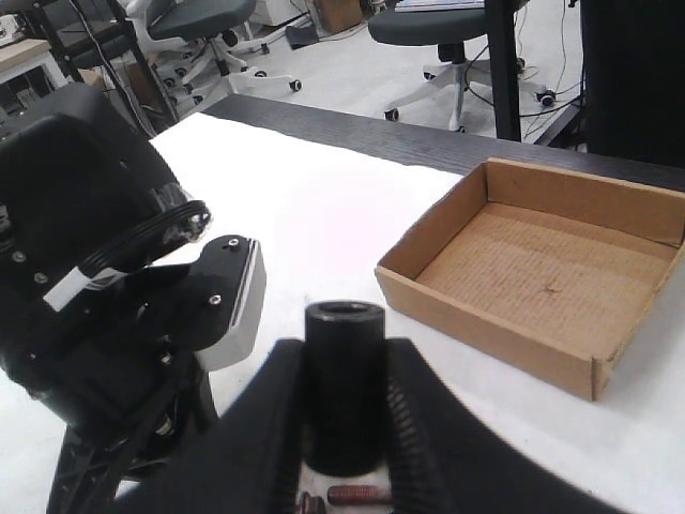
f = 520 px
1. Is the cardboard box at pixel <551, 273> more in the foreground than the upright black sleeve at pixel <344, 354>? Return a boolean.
false
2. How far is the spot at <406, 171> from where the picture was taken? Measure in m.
Maybe 0.53 m.
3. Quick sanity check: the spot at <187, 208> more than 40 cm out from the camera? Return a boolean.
false
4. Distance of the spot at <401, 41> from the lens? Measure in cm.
182 cm, roughly.
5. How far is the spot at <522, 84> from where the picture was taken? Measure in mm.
2013 mm.
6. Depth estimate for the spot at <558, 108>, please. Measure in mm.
1833 mm, roughly.
